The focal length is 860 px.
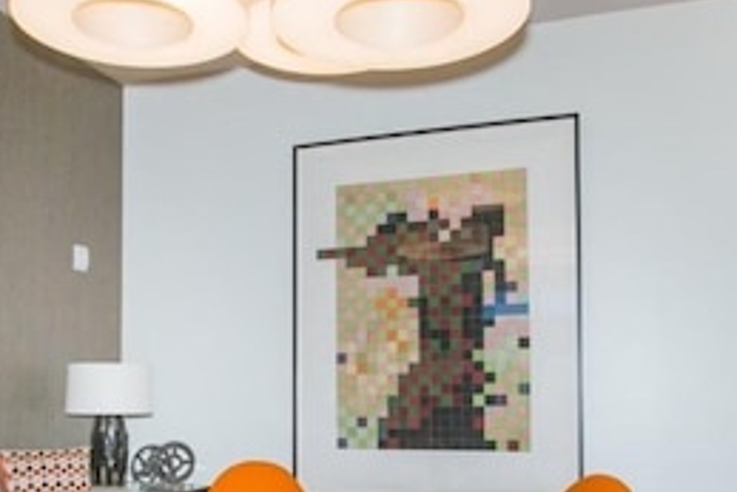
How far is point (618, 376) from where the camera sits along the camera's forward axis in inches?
189

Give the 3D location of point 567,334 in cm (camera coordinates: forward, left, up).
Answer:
(488, -111, -52)

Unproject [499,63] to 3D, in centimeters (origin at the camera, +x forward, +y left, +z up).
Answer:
(534, -76, 104)

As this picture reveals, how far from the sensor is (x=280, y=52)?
10.5 ft

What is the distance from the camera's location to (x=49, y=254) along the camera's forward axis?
528cm

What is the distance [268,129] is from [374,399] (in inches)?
75.7

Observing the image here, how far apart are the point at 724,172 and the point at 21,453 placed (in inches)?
159

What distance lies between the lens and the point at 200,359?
5670mm

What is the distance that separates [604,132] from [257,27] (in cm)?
265

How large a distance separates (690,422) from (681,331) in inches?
19.5

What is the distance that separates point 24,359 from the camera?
16.3 ft

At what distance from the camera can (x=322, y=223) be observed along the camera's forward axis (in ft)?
18.0

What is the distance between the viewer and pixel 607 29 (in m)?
5.17

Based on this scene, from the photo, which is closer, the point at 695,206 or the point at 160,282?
the point at 695,206

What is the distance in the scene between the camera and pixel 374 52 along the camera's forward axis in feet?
9.89

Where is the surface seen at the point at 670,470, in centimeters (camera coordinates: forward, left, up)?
(464, -164, -124)

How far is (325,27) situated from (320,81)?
3019 mm

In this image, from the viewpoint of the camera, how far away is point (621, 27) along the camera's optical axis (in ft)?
16.9

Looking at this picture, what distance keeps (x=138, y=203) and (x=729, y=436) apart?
158 inches
